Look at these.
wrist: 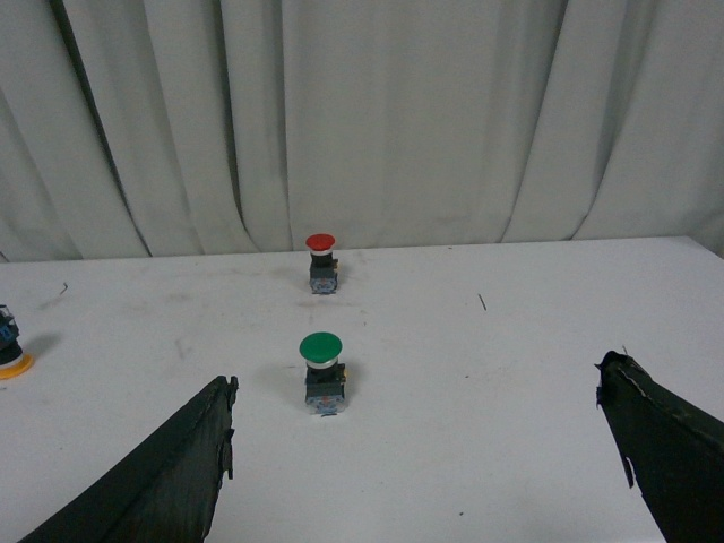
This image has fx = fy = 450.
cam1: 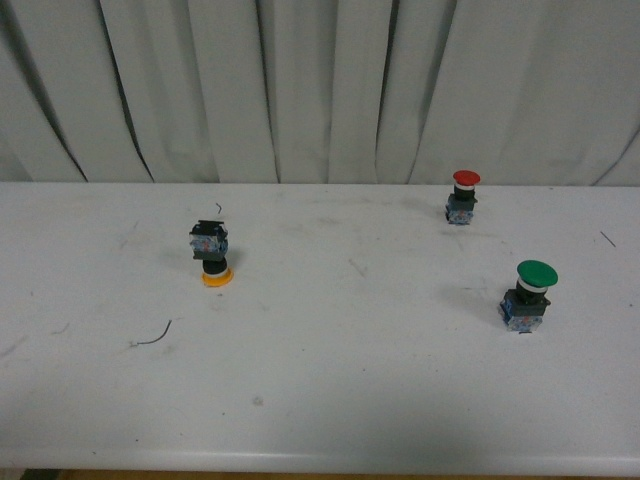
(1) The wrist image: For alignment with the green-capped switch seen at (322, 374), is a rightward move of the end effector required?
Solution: No.
